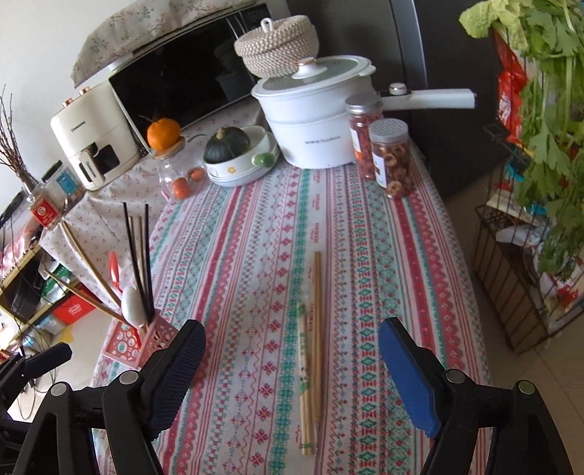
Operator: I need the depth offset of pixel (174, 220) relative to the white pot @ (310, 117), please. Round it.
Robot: 15 centimeters
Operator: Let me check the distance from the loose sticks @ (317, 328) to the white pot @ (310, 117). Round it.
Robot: 34 centimeters
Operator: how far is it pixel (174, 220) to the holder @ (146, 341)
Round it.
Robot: 38 centimeters
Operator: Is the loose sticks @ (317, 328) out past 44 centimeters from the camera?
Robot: no
